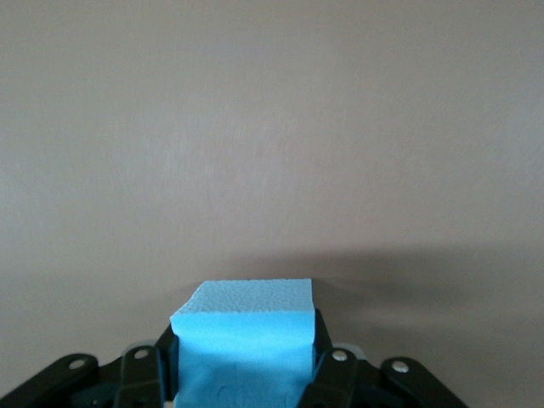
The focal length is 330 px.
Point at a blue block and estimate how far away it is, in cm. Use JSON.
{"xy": [246, 331], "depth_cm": 12.7}
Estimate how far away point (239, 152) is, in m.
0.192
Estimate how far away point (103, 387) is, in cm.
10.5
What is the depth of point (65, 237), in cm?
19.9
